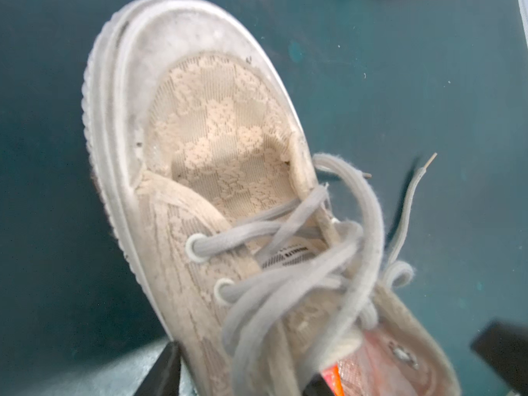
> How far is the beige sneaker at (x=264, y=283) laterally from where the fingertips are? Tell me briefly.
0.009 m to the right.
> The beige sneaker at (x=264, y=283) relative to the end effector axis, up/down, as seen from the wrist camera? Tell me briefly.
Roughly 0.035 m up.
